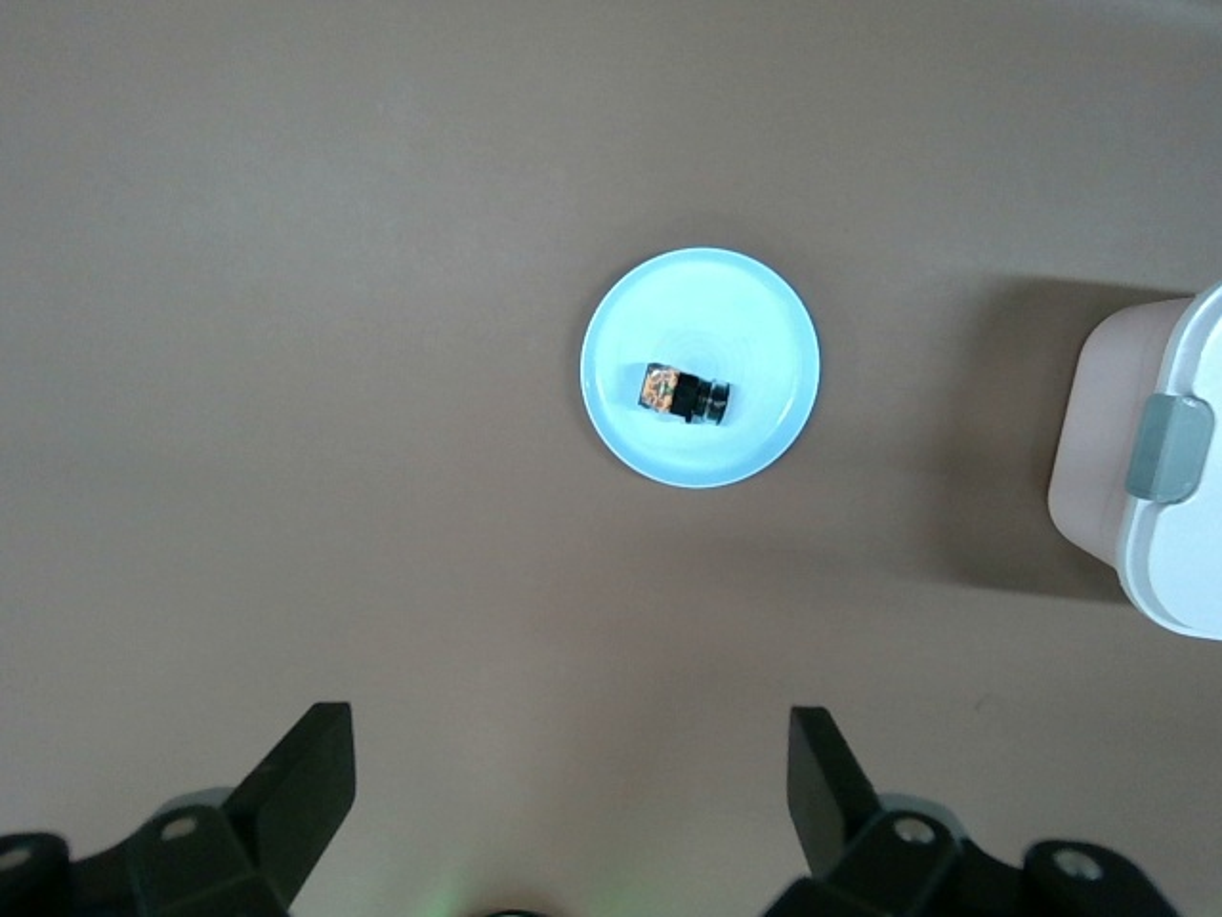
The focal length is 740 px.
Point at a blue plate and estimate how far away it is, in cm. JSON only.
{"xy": [707, 314], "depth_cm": 58.1}
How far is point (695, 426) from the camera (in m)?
0.596
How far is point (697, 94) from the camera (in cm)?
55.5
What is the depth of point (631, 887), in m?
0.682
